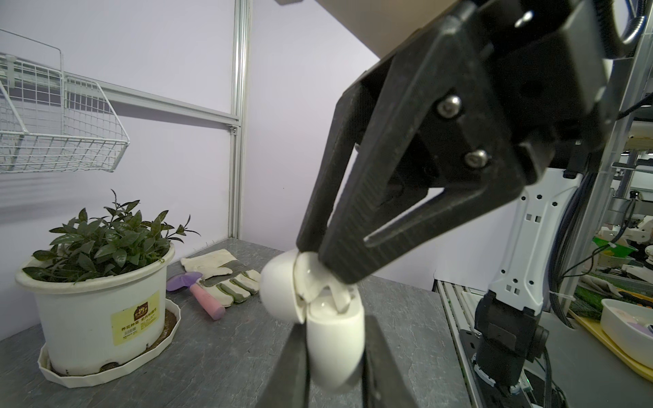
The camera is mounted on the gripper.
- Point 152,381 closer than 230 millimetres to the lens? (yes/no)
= no
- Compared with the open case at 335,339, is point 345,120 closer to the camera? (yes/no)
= no
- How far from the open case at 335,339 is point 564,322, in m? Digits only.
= 0.806
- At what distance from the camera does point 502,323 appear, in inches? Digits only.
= 13.3
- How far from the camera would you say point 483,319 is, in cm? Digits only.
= 35.5
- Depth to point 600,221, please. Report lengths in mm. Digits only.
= 548
